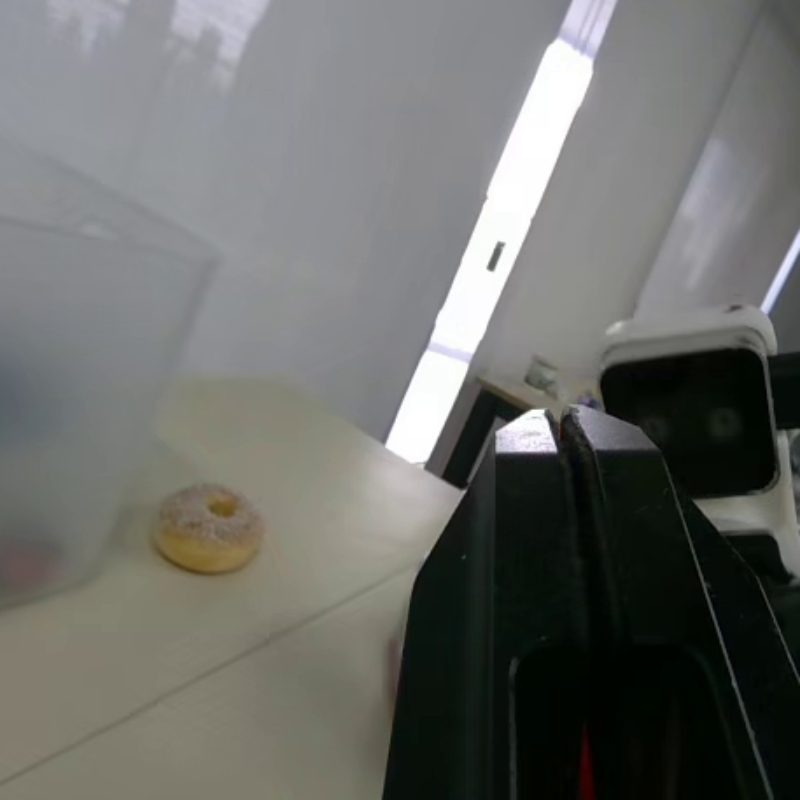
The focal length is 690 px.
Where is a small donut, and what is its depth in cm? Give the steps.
Location: (207, 529)
Endpoints: (159, 513), (257, 546)
Size in the image = sqrt((257 - 159)^2 + (546 - 513)^2) = 103 px
True size ≈ 7.1 cm
Depth = focal length * true size / size in the image = 690 * 7.1 / 103 = 47.6 cm
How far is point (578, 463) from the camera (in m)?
0.07
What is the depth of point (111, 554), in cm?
45.7
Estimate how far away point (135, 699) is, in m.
0.36
